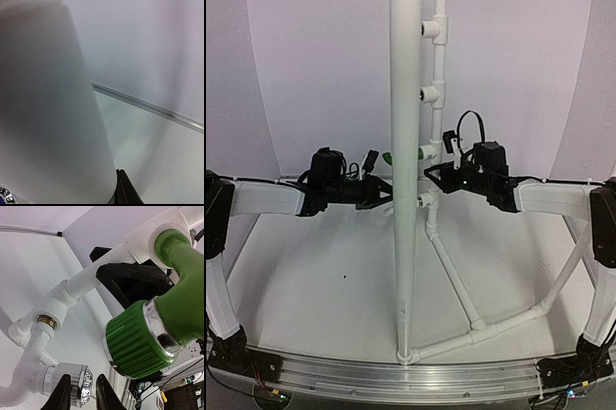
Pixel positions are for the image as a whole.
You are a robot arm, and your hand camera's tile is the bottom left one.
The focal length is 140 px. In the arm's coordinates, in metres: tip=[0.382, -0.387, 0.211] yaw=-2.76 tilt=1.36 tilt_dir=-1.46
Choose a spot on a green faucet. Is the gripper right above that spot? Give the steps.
Green faucet: at (182, 300)
Where the gripper would land: (80, 379)
Offset right in the picture ≈ -0.030 m, after correcting for the viewing angle (in raw pixels, the point is right of the landing spot)
Offset up in the picture ≈ 0.007 m
Picture right, in the arm's axes = (cos(yaw), sin(yaw)) = (cos(-2.76), sin(-2.76)) = (-0.928, -0.372)
Picture up, in the arm's axes = (-sin(yaw), cos(yaw)) = (0.372, -0.928)
Move = offset right · picture right + offset up · picture up = -0.030 · (-0.928, -0.372) + 0.007 · (0.372, -0.928) = (0.030, 0.005) m
Target = tip + move = (0.382, -0.387) + (0.030, 0.005) = (0.412, -0.382) m
Length of the move = √(0.030² + 0.005²) = 0.030 m
Lined up (within 0.02 m)? 0.030 ≥ 0.02, so no
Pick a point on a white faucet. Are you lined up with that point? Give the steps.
White faucet: at (25, 375)
Where the gripper would land: (80, 379)
Offset right in the picture ≈ -0.021 m
Offset up in the picture ≈ 0.003 m
Picture right, in the arm's axes = (cos(yaw), sin(yaw)) = (cos(-2.76), sin(-2.76)) = (-0.928, -0.372)
Picture up, in the arm's axes = (-sin(yaw), cos(yaw)) = (0.372, -0.928)
Move = offset right · picture right + offset up · picture up = -0.021 · (-0.928, -0.372) + 0.003 · (0.372, -0.928) = (0.021, 0.005) m
Target = tip + move = (0.382, -0.387) + (0.021, 0.005) = (0.403, -0.382) m
Length of the move = √(0.021² + 0.005²) = 0.022 m
Lined up (within 0.02 m)? 0.022 ≥ 0.02, so no
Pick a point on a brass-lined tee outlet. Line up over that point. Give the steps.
Brass-lined tee outlet: at (47, 320)
Where the gripper would land: (80, 379)
Offset right in the picture ≈ -0.012 m
Offset up in the picture ≈ 0.069 m
Picture right, in the arm's axes = (cos(yaw), sin(yaw)) = (cos(-2.76), sin(-2.76)) = (-0.928, -0.372)
Picture up, in the arm's axes = (-sin(yaw), cos(yaw)) = (0.372, -0.928)
Move = offset right · picture right + offset up · picture up = -0.012 · (-0.928, -0.372) + 0.069 · (0.372, -0.928) = (0.037, -0.060) m
Target = tip + move = (0.382, -0.387) + (0.037, -0.060) = (0.419, -0.447) m
Length of the move = √(0.037² + (-0.060)²) = 0.070 m
Lined up before the move (within 0.02 m)? 0.070 ≥ 0.02, so no
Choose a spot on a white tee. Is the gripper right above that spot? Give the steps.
White tee: at (142, 240)
Where the gripper would land: (80, 379)
Offset right in the picture ≈ -0.020 m, after correcting for the viewing angle (in raw pixels, the point is right of the landing spot)
Offset up in the picture ≈ 0.087 m
Picture right, in the arm's axes = (cos(yaw), sin(yaw)) = (cos(-2.76), sin(-2.76)) = (-0.928, -0.372)
Picture up, in the arm's axes = (-sin(yaw), cos(yaw)) = (0.372, -0.928)
Move = offset right · picture right + offset up · picture up = -0.020 · (-0.928, -0.372) + 0.087 · (0.372, -0.928) = (0.051, -0.073) m
Target = tip + move = (0.382, -0.387) + (0.051, -0.073) = (0.433, -0.460) m
Length of the move = √(0.051² + (-0.073)²) = 0.089 m
Lined up (within 0.02 m)? 0.089 ≥ 0.02, so no
